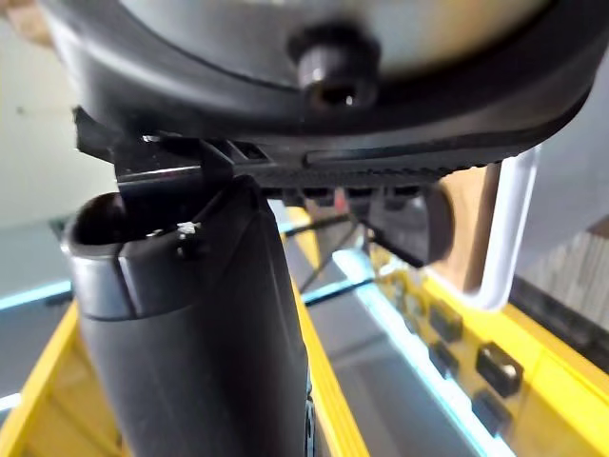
Which one is closer to the lens, the surface at (x=182, y=354) or the surface at (x=395, y=176), in this image?
1) the surface at (x=395, y=176) 2) the surface at (x=182, y=354)
2
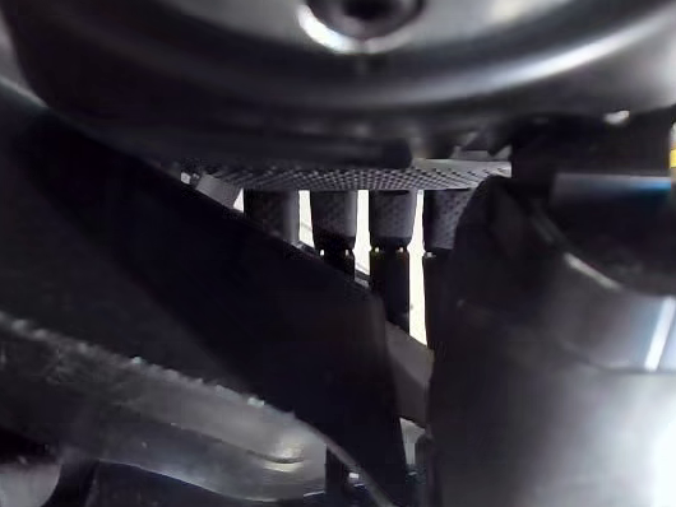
Which one is closer to the lens, the surface at (x=601, y=251) or the surface at (x=220, y=339), in this image?
1) the surface at (x=601, y=251) 2) the surface at (x=220, y=339)
1
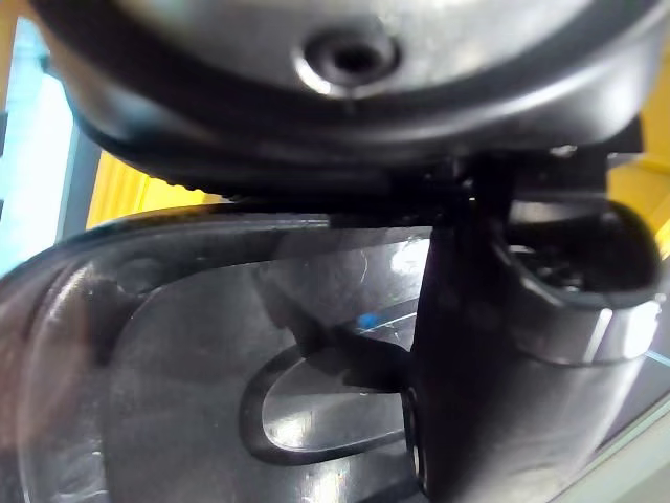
Which one is closer to the lens, the surface at (x=557, y=459) or the surface at (x=412, y=406), in this image?
1) the surface at (x=557, y=459) 2) the surface at (x=412, y=406)
1
